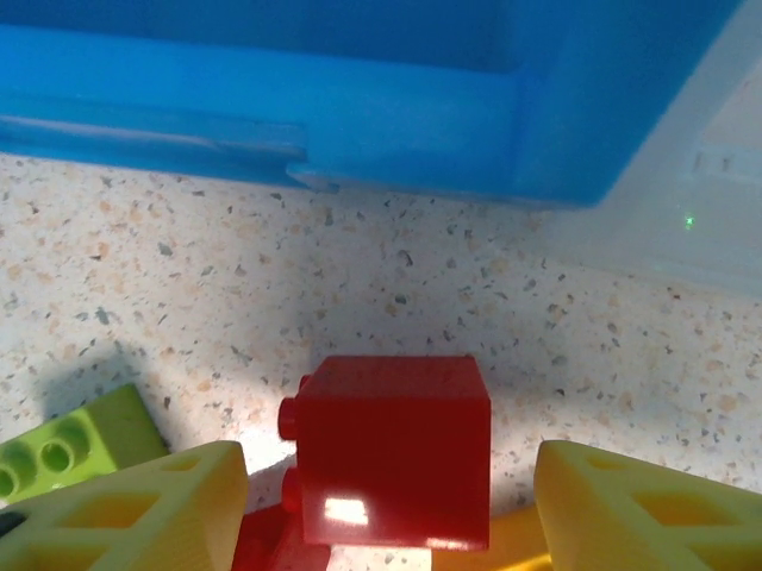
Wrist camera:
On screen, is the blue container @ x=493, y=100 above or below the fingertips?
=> above
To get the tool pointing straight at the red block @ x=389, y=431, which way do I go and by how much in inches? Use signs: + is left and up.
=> [+0.0, +0.3]
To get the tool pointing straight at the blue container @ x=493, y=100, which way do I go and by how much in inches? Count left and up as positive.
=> [-0.5, +2.7]
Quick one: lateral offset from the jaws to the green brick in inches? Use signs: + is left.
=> +2.7
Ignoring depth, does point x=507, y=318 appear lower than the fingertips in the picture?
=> no
